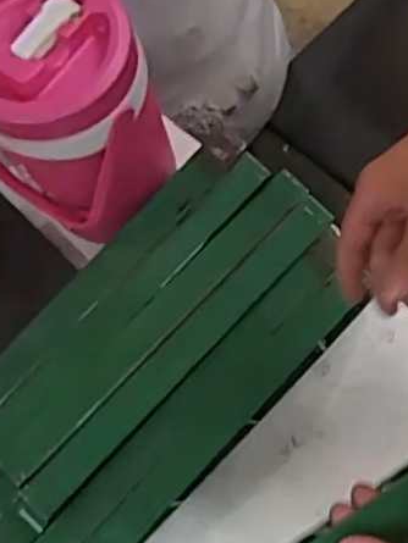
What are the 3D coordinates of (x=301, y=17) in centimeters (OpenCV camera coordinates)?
(22.4, -57.7, 173.4)

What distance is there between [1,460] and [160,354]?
15.5cm

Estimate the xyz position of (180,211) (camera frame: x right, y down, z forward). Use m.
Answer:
(-0.019, -0.051, 0.671)

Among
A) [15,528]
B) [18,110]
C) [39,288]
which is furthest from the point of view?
[39,288]

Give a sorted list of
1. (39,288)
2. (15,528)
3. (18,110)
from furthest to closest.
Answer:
1. (39,288)
2. (15,528)
3. (18,110)

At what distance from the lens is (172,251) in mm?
664

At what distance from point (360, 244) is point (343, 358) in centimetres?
23.1

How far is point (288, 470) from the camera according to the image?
68.5cm

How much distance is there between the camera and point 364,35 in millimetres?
1485

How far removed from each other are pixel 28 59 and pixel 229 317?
247 mm

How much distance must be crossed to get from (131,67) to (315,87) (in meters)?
0.97

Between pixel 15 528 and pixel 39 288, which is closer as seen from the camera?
pixel 15 528

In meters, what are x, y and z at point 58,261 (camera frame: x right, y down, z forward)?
(-0.137, -0.009, 0.761)

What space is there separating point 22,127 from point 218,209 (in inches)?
7.08

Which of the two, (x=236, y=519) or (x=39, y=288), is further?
(x=39, y=288)

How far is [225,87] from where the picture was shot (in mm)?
1153

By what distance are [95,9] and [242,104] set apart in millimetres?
646

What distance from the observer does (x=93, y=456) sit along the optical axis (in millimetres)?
632

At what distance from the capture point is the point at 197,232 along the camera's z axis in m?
0.66

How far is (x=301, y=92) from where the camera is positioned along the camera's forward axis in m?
1.48

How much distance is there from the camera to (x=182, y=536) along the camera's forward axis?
2.219 feet

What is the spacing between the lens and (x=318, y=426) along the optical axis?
2.268 feet
